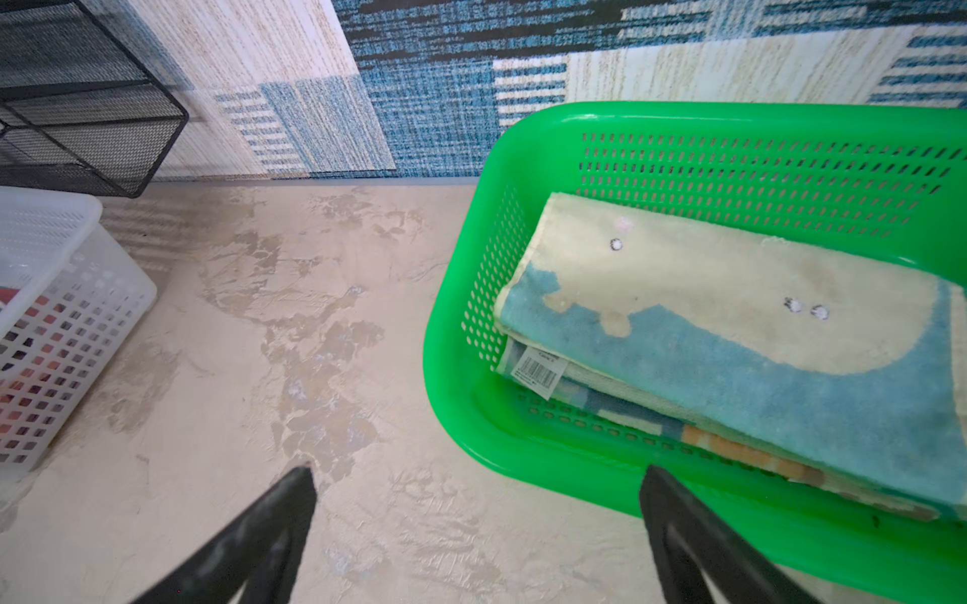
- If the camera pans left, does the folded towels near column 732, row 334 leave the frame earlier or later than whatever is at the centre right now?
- Earlier.
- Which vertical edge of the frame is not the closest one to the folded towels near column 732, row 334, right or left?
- Left.
